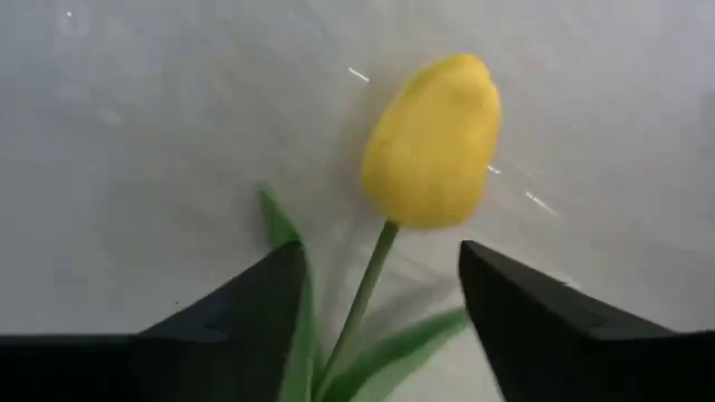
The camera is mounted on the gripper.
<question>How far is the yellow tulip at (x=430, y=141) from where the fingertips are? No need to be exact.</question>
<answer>approximately 0.04 meters</answer>
